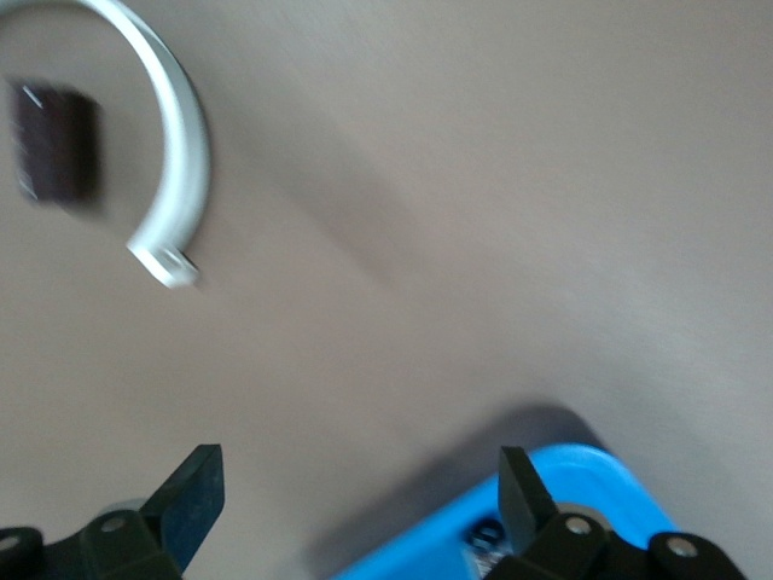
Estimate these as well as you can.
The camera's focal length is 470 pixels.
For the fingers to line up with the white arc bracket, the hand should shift 11.3 cm to the left.
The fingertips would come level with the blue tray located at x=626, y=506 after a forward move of 10.6 cm.
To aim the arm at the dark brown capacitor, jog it 16.5 cm to the left and 14.6 cm up.
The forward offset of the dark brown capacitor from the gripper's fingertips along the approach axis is 9.1 cm.
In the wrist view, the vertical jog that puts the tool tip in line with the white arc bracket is 8.8 cm up.
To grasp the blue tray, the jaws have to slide right.
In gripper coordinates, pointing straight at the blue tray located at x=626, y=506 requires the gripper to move down.
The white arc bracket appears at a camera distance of 25.5 cm.
